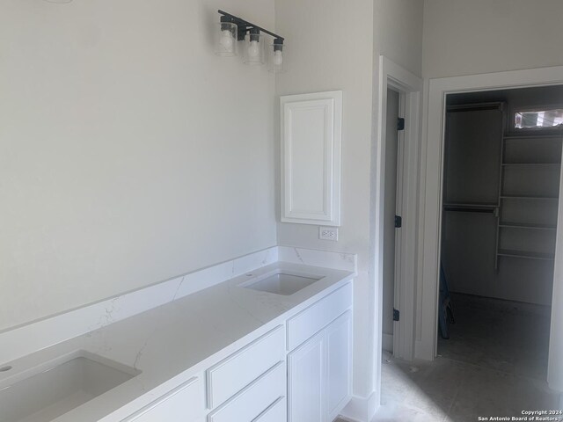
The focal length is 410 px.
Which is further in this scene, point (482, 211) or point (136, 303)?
point (482, 211)

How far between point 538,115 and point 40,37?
15.3ft

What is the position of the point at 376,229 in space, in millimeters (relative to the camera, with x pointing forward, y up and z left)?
(2506, -115, -582)

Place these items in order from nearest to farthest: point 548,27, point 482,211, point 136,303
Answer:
1. point 136,303
2. point 548,27
3. point 482,211

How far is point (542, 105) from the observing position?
4.33 m

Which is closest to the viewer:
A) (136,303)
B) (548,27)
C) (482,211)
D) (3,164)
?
(3,164)

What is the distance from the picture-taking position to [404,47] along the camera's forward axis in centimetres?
274

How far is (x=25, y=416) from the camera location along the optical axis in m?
1.31

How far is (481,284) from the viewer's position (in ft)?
15.6

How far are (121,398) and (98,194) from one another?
2.64 feet

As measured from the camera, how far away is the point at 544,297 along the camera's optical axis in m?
4.41

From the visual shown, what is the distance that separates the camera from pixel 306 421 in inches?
80.7

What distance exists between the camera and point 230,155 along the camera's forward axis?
233 cm

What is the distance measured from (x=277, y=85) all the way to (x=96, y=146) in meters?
1.36

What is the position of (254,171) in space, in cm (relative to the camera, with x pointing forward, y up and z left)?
(254, 24, 17)

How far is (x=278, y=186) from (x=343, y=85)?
0.76m

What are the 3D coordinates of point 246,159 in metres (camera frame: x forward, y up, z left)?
(2.47, 0.31, 0.21)

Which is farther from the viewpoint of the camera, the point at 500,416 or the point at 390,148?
the point at 390,148

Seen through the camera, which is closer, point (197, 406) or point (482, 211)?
point (197, 406)

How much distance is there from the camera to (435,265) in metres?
3.22

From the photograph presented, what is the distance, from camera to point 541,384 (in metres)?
2.89

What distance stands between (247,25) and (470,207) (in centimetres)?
351

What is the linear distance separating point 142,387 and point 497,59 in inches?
117
